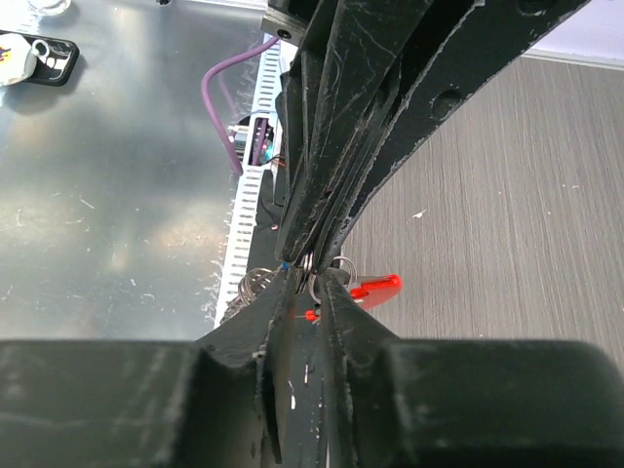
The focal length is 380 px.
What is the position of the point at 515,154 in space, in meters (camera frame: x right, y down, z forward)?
(0.295, -0.115, 0.554)

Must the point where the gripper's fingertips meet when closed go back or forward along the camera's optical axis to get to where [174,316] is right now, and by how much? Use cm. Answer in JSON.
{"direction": "forward", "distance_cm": 27.9}

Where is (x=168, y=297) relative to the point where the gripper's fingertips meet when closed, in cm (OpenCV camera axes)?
(-16.3, 5.5, 28.5)

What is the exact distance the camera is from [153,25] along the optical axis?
0.585 m

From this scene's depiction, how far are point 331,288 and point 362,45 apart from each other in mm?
70

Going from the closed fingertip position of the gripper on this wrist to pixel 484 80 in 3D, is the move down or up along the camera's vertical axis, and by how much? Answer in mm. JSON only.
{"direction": "up", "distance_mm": 59}

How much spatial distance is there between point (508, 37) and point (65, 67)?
2.010 ft

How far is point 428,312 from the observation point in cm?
45.6

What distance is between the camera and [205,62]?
1.856 ft

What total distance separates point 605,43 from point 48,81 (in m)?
0.904

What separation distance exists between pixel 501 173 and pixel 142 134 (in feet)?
1.643

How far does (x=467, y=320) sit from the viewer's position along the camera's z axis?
1.497 ft

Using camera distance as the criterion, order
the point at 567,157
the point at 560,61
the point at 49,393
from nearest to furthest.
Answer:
the point at 49,393
the point at 567,157
the point at 560,61

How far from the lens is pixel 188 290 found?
44.0cm

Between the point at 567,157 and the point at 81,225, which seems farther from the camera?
the point at 567,157

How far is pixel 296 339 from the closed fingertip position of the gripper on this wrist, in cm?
30.0

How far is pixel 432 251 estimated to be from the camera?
1.596 feet

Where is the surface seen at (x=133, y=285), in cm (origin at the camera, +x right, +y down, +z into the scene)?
(-20.7, 5.9, 43.7)

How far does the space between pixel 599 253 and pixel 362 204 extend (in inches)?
20.67

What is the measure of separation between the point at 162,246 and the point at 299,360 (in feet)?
0.691

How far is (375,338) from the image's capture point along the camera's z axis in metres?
0.081

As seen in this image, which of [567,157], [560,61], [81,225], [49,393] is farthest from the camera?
[560,61]

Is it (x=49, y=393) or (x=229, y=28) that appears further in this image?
(x=229, y=28)

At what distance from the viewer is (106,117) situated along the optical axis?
0.517 meters

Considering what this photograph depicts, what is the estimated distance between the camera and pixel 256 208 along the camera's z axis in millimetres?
484

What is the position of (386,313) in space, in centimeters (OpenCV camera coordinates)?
(8.6, 9.4, 45.2)

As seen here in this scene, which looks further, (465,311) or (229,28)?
(229,28)
